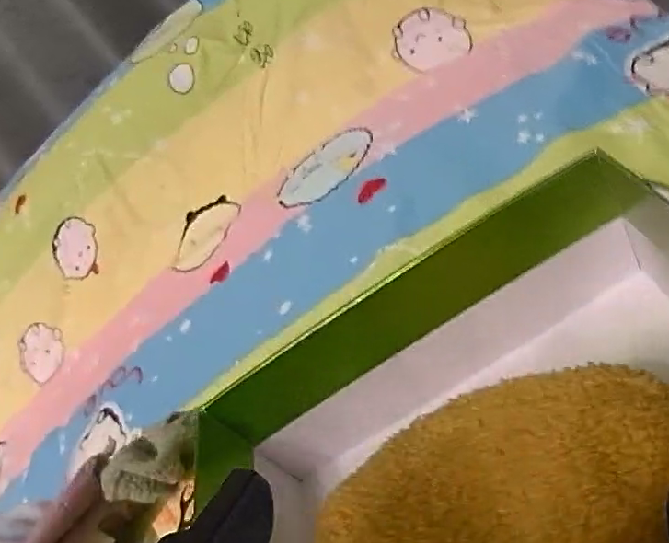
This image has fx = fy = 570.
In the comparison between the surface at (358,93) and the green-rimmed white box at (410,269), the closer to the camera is the green-rimmed white box at (410,269).
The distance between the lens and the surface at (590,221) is 8.4 inches.
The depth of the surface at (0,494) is 21.9 inches.
